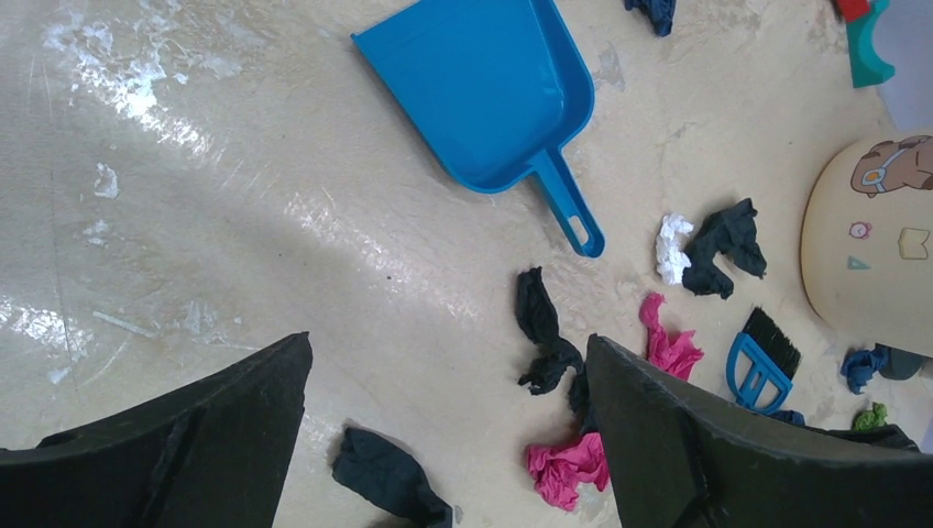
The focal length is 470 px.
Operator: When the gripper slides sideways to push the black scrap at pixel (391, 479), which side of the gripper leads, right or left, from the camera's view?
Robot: left
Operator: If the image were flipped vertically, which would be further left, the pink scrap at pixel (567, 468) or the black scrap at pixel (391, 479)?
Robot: the black scrap
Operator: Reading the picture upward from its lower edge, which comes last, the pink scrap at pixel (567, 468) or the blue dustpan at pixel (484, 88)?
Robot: the blue dustpan
